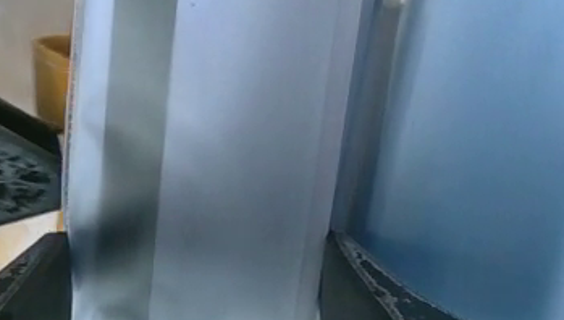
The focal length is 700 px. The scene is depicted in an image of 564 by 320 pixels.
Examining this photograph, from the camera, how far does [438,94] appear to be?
0.14 metres

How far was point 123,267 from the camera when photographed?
0.15 metres

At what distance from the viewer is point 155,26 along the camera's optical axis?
0.14 m

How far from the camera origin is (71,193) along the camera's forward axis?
0.14 m

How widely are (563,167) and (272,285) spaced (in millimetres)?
63

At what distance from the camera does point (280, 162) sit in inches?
5.54

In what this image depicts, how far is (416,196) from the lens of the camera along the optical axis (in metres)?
0.15

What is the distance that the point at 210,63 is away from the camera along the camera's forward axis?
0.14m

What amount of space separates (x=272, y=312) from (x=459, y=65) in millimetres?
63

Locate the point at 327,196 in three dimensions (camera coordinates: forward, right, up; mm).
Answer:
(141, 9, -7)

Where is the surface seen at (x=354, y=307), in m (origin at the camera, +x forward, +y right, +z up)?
(0.113, 0.011, -0.023)

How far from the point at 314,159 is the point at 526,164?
0.140 ft

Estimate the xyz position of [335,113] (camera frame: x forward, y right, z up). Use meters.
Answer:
(0.138, 0.010, 0.009)

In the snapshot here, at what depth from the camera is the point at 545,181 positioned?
14.5 cm

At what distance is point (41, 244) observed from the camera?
12.9cm

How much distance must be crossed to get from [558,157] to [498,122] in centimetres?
1.3

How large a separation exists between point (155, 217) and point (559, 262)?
8.3 cm

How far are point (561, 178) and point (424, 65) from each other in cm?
3.5
